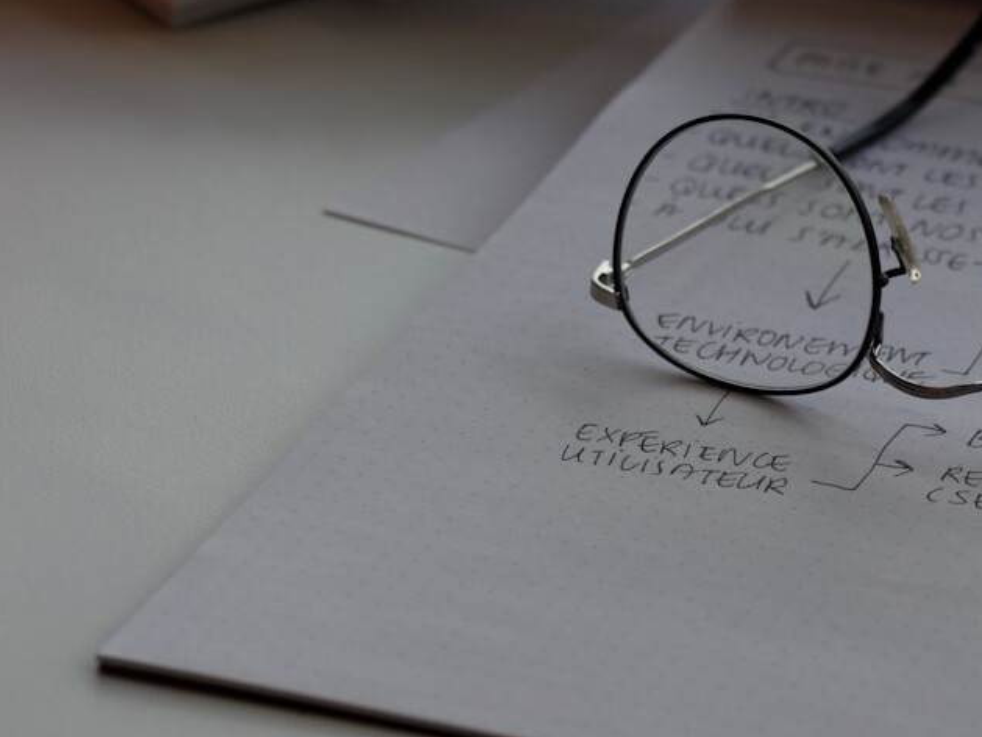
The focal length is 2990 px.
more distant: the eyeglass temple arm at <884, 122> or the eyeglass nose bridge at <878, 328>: the eyeglass temple arm
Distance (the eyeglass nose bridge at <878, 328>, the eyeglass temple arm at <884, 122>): 8.5 centimetres
